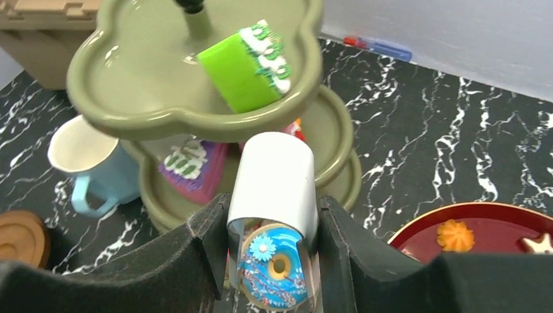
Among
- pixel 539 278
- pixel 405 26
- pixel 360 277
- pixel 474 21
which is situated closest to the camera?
pixel 539 278

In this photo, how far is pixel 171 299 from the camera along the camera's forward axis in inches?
2.72

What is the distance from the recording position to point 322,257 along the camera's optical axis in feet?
0.381

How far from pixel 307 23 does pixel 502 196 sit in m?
0.347

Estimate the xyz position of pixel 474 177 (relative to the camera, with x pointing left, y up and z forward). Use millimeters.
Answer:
(-258, -27, 454)

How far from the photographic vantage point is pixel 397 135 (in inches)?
19.83

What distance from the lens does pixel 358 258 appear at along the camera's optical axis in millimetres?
78

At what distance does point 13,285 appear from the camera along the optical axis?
3.4cm

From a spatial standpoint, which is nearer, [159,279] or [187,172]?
[159,279]

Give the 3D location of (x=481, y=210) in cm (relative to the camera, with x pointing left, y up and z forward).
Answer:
(-24.4, -6.4, 41.3)

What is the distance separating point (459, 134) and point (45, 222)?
1.909 ft

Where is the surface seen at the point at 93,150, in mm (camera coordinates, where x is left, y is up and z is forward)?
(208, 6, 416)

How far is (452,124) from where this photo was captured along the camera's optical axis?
0.502 meters

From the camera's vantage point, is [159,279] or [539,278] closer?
[539,278]

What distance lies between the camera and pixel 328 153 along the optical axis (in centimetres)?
34.3

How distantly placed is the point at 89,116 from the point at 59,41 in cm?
34.3

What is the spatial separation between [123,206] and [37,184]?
0.145 metres

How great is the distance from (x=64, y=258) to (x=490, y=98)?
630 mm

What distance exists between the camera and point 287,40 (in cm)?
26.7

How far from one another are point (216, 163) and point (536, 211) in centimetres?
38.8

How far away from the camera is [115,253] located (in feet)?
1.506

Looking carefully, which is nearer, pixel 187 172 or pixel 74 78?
pixel 74 78

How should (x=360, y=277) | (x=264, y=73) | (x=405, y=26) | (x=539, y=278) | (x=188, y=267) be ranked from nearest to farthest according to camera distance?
(x=539, y=278) → (x=360, y=277) → (x=188, y=267) → (x=264, y=73) → (x=405, y=26)
